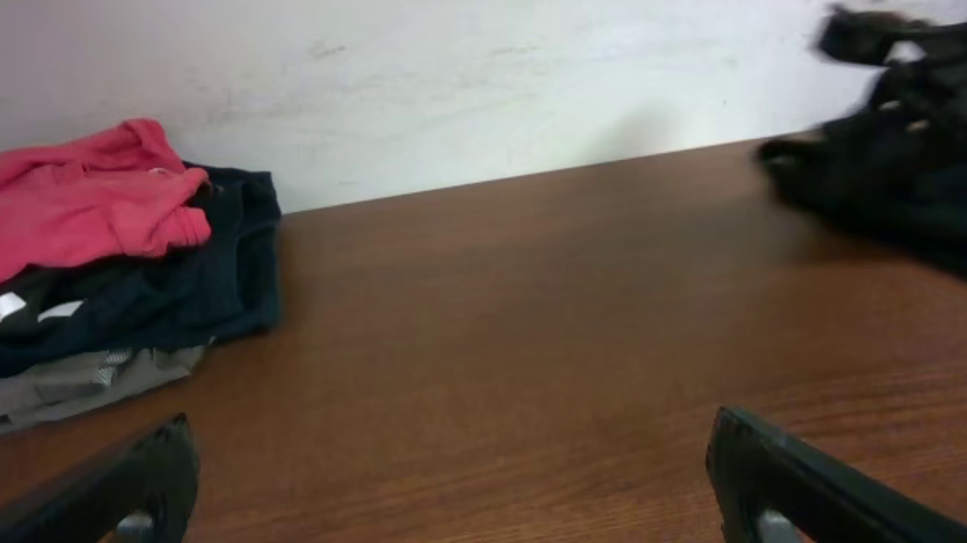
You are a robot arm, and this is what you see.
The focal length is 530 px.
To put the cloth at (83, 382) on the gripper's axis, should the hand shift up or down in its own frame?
down
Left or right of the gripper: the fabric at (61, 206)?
left
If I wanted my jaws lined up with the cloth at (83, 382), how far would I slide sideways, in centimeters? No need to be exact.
left by 25 centimeters
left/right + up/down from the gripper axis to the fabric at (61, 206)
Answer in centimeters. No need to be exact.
left by 29 centimeters and down by 7 centimeters
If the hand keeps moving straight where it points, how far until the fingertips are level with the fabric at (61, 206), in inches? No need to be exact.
11 inches
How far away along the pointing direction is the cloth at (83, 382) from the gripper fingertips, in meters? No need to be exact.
0.20 meters
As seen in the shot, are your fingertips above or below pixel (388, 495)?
above
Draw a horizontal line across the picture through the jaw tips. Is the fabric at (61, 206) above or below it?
above
